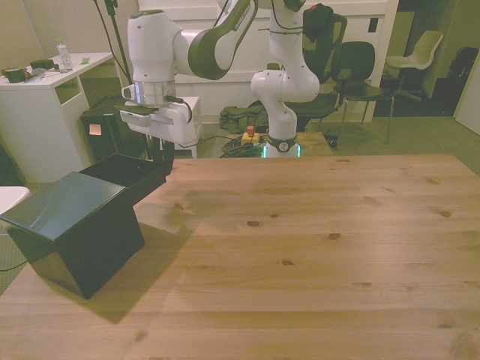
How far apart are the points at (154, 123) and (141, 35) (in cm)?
17.6
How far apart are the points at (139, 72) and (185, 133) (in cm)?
15.0
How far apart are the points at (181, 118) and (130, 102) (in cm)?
15.1
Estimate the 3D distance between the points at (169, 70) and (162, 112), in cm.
8.8
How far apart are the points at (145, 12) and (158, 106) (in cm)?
17.4
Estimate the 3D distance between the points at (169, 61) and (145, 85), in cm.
7.1
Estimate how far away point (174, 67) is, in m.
0.64
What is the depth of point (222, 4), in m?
0.72
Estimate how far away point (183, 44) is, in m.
0.60
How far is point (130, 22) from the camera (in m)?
0.56
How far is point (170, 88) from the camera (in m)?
0.62
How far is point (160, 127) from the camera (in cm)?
64.3
